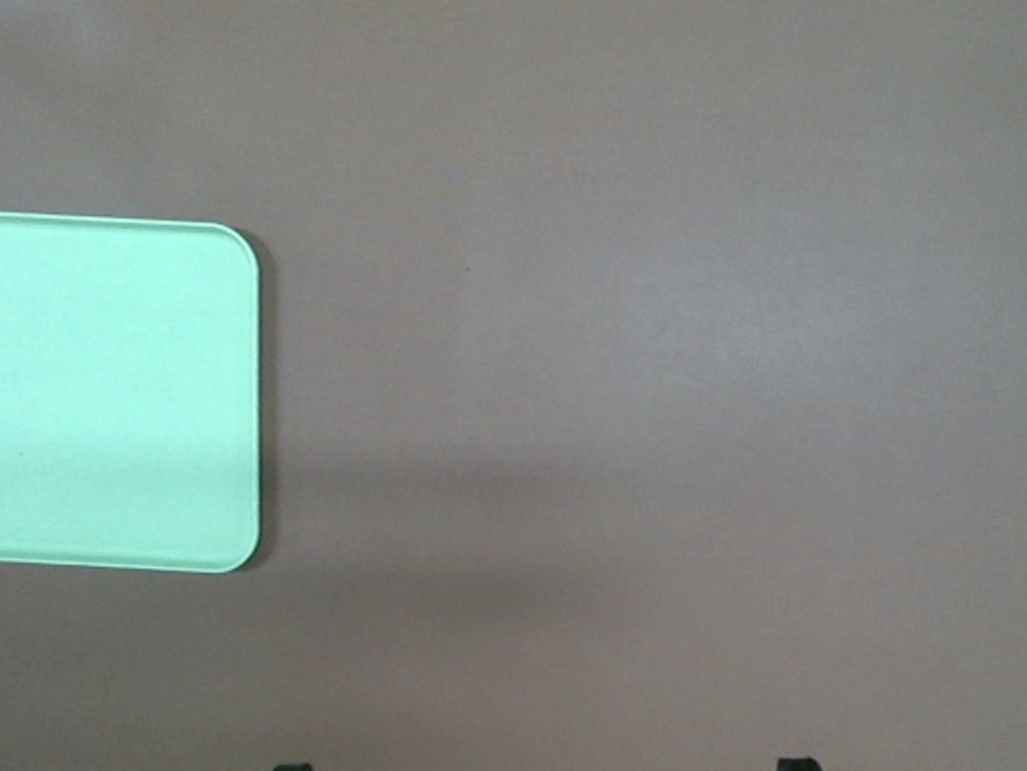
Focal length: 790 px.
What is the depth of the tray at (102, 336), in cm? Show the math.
Physical span ≈ 26.6 cm
Edge pixels: (103, 219), (103, 565)
Apparent span = 565 - 219 = 346 px
Distance = focal length × physical span / apparent span = 790 × 26.6 / 346 = 60.7 cm
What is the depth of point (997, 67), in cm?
56.0
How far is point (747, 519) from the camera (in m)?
0.608
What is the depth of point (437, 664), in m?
0.627
